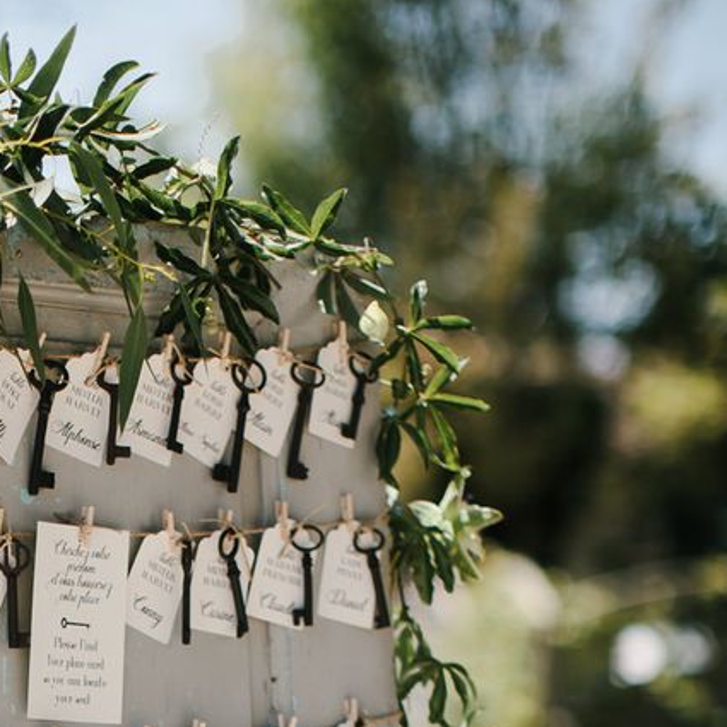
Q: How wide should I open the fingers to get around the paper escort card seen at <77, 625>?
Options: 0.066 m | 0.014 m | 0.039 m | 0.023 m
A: 0.066 m
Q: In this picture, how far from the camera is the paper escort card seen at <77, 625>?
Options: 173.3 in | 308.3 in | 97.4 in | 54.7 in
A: 54.7 in
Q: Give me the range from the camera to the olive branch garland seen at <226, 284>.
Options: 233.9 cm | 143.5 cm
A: 143.5 cm
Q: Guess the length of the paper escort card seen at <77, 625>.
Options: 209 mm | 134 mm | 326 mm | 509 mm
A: 134 mm
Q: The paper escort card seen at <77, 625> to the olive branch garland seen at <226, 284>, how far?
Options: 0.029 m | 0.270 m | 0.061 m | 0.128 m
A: 0.270 m
